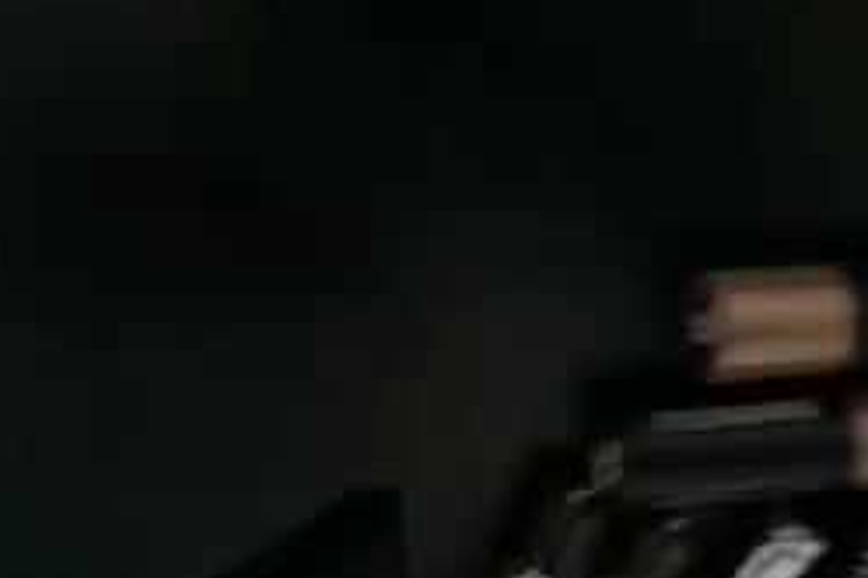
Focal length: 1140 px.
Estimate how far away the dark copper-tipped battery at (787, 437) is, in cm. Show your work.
Actual span: about 1.2 cm
Edge pixels: (784, 399), (792, 493)
Span in pixels = sqrt((792 - 784)^2 + (493 - 399)^2) = 94 px
Distance from the camera = focal length * actual span / span in pixels = 1140 * 1.2 / 94 = 14.6 cm
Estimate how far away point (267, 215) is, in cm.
13.8
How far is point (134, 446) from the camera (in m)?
0.145
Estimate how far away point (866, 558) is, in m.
0.156
